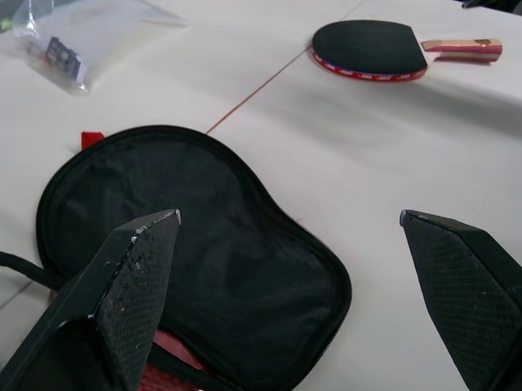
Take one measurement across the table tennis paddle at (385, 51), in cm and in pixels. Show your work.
Actual size ≈ 25.3 cm
Endpoints: (313, 44), (492, 62)
Size in the image = sqrt((492 - 313)^2 + (62 - 44)^2) = 180 px
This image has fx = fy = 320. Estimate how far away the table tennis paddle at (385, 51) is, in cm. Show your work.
Depth = focal length * actual size / size in the image = 320 * 25.3 / 180 = 45.0 cm
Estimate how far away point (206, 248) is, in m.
0.26
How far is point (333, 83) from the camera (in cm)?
40.4
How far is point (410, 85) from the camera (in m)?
0.41
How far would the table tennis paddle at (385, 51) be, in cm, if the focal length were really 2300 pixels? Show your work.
Depth = focal length * actual size / size in the image = 2300 * 25.3 / 180 = 323.3 cm
